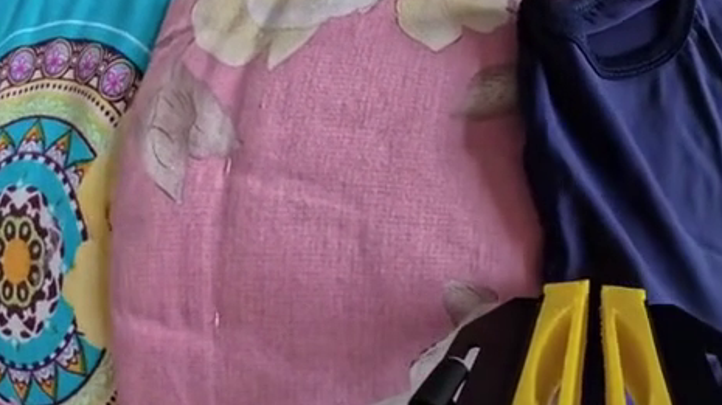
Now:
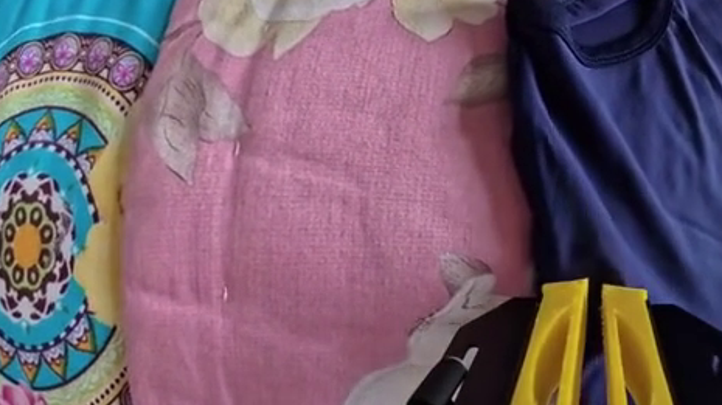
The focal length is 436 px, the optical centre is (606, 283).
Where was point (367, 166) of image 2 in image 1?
[366, 186]
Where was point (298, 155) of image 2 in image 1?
[292, 174]
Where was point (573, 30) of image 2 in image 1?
[590, 38]
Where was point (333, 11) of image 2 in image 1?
[332, 17]
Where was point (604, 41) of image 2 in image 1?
[623, 51]
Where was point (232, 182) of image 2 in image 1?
[222, 202]
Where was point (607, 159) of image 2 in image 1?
[624, 178]
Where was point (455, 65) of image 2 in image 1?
[463, 76]
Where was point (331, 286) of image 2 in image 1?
[328, 313]
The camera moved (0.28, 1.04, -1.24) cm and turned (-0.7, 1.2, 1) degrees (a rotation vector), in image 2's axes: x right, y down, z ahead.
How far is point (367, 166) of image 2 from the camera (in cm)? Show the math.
Match in image 1: (366, 186)
Lens distortion: too large to triangulate
Depth by eye ≈ 15.8 cm
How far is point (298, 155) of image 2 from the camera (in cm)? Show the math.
Match in image 1: (292, 174)
Lens distortion: too large to triangulate
Depth by eye ≈ 14.3 cm
